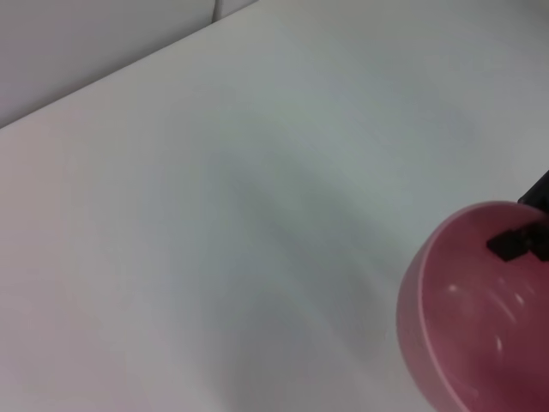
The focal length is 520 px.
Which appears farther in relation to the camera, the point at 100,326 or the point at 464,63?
the point at 464,63

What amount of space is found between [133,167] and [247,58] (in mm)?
145

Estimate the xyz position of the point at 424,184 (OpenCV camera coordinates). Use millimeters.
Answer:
(132, -24, 461)

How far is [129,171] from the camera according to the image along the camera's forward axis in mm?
421

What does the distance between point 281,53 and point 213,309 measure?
0.24m

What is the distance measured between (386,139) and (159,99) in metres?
0.20

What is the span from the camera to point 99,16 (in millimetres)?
421

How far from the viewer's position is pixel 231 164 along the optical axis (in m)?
0.44

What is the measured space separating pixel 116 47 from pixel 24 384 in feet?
0.91

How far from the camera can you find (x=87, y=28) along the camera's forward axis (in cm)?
42.1

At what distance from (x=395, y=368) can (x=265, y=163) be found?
0.20 m

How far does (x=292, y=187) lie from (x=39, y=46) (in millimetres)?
225

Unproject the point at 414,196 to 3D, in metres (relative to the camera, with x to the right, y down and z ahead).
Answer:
(0.122, -0.013, 0.457)

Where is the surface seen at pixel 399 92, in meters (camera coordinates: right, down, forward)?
(0.115, -0.110, 0.484)

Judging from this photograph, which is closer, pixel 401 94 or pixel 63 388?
pixel 63 388

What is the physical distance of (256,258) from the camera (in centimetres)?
42.0

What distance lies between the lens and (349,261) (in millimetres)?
433

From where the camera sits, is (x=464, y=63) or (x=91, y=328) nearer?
(x=91, y=328)

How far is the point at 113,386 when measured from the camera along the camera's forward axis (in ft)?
1.24

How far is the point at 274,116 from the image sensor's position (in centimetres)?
45.6

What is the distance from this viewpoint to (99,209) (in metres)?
0.41
